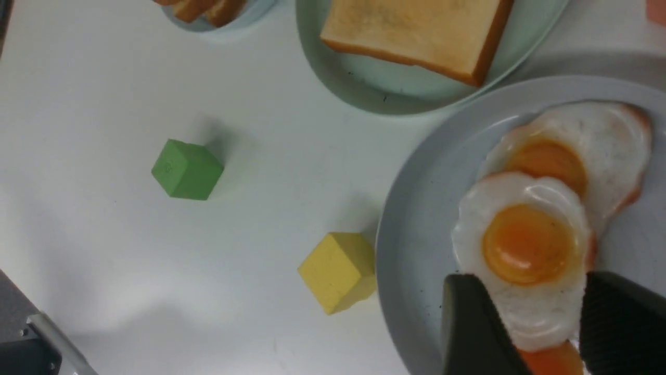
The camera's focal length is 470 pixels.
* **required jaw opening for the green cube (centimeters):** 4.9
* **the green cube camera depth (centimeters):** 36.4
